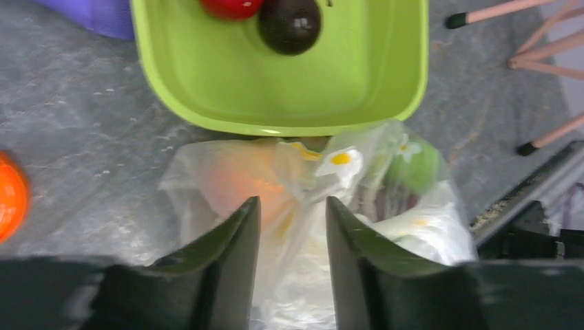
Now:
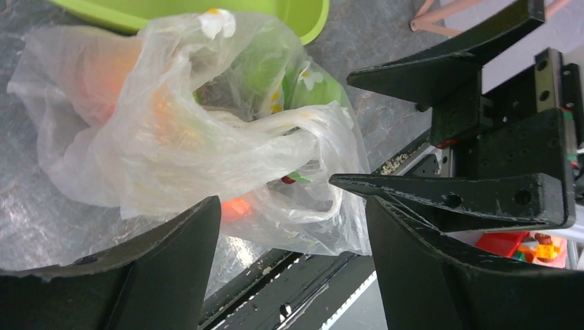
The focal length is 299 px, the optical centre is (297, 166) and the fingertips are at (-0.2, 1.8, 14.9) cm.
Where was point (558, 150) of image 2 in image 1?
out of view
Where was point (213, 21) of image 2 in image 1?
[349, 174]
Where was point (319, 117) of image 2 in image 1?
[435, 224]
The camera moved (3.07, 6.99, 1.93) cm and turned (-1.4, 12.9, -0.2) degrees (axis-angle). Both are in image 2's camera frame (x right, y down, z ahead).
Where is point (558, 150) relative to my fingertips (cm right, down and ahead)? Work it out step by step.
Match in image 1: out of view, so can't triangulate
Depth ≈ 14.3 cm
Right of the camera ≈ 12.7 cm
Down from the camera ≈ -0.8 cm
From the fingertips = (right, down, depth) - fingertips = (12.7, -0.8, 14.3) - (-0.2, 1.8, 14.9) = (12.9, -2.6, -0.6) cm
Between the fingers? no
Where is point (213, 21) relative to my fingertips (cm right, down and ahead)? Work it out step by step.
Match in image 1: (349, 174)
Lens distortion: small
Without the rotation = (349, 174) rotated by (1.4, -12.9, 0.2) degrees = (281, 167)
Disparity in y = 167 - 21 = 146 px
Pixels from centre = 167 - 166 = 1 px
Depth = (focal length * move down - pixels from centre * move ahead) / disparity = (299 * 6.99 - 1 * 1.93) / 146 = (2090.01 - 1.93) / 146 = 2088.08 / 146 = 14.3 cm
Right of the camera = (x - centre x) * depth / focal length = (213 - 297) * 14.3 / 299 = -4.0 cm
Down from the camera = (y - centre y) * depth / focal length = (21 - 166) * 14.3 / 299 = -6.9 cm
From the fingertips = (right, down, depth) - fingertips = (-4.0, -6.9, 14.3) - (-0.2, 1.8, 14.9) = (-3.8, -8.7, -0.6) cm
Between the fingers? no
